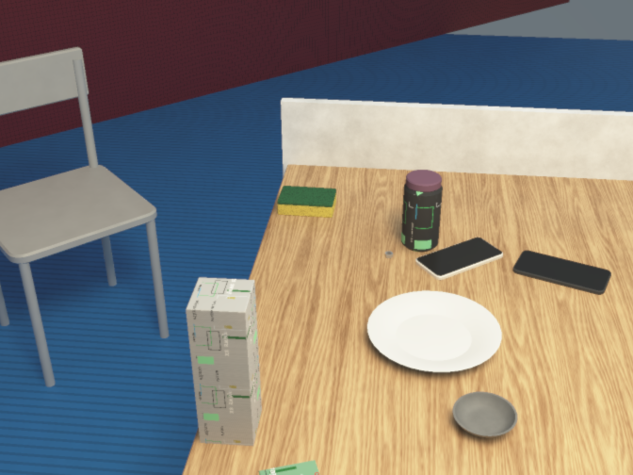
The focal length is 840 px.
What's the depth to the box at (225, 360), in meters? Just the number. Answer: 0.99
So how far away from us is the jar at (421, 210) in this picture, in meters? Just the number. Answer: 1.41
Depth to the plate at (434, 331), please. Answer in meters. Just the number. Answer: 1.26
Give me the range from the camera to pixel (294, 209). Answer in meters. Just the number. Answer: 1.57
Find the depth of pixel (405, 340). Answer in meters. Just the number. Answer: 1.24
